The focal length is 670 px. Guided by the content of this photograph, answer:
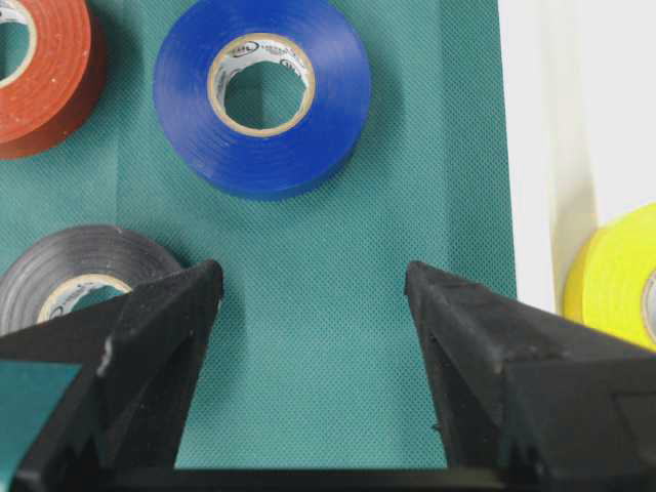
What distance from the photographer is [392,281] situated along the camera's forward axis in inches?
9.34

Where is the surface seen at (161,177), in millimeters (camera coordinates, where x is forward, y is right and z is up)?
(243, -59, 28)

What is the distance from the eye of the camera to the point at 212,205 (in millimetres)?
242

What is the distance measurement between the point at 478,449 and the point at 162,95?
0.164 meters

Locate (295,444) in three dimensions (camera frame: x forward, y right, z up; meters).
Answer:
(0.231, -0.010, -0.066)

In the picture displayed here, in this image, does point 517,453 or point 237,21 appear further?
point 237,21

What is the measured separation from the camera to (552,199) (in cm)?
23.7

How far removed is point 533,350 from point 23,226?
0.203 m

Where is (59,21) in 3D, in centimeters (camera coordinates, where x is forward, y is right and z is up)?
(23.1, -9.2, 8.1)

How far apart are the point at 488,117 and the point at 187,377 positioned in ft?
0.527

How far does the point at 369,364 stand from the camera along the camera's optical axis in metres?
0.234

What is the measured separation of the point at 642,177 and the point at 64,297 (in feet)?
0.678

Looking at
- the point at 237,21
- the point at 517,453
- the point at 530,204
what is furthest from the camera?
the point at 237,21

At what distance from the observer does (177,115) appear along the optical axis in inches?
8.93

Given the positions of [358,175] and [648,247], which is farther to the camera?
[358,175]

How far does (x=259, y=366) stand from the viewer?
23.4cm

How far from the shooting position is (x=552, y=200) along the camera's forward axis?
0.237 meters

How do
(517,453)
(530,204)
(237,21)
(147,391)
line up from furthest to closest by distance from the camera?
(237,21) → (530,204) → (147,391) → (517,453)

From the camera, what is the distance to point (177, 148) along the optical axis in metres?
0.226

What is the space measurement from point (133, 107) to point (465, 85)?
4.83 inches

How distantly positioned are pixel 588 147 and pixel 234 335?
14.4 cm

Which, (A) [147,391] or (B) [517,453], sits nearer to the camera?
(B) [517,453]

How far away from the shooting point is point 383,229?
240 millimetres
